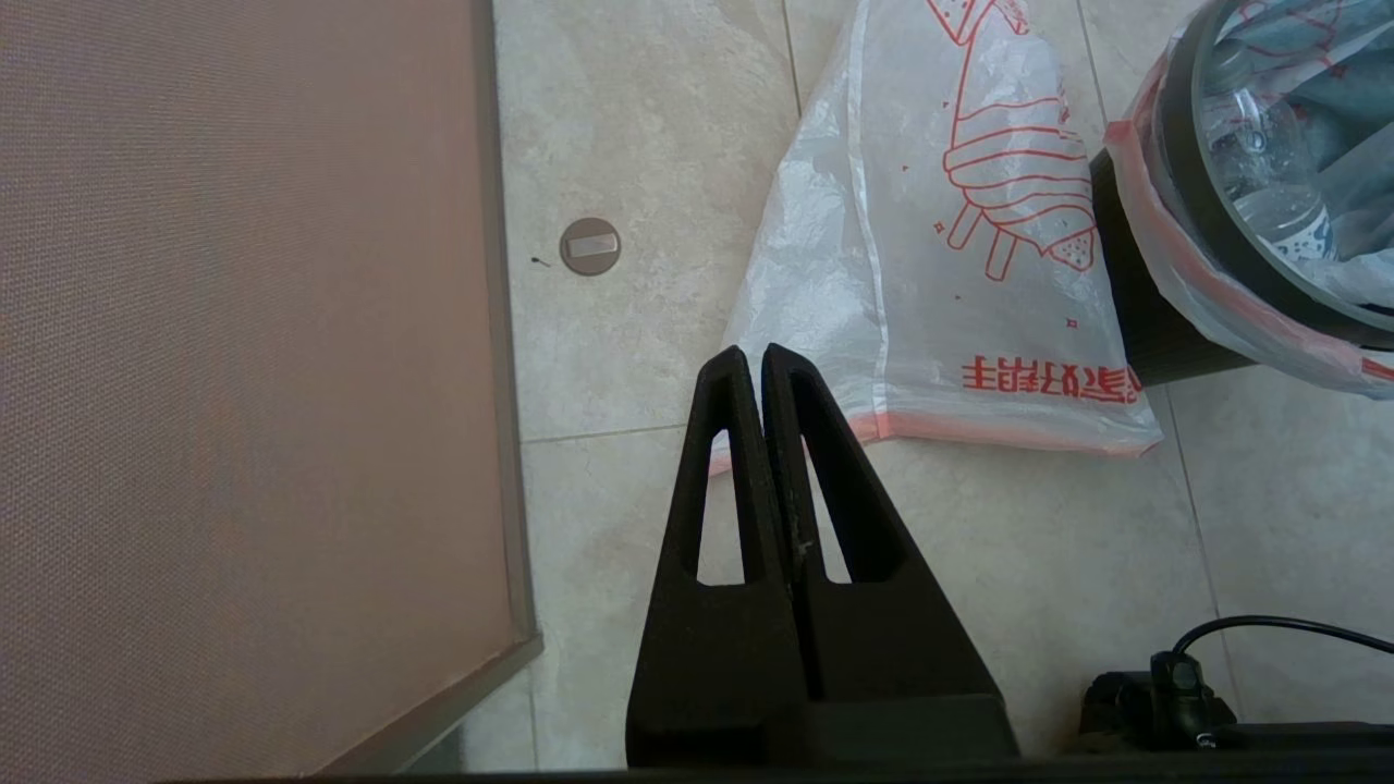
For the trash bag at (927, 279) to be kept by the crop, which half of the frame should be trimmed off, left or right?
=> left
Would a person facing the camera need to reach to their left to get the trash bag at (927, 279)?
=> yes
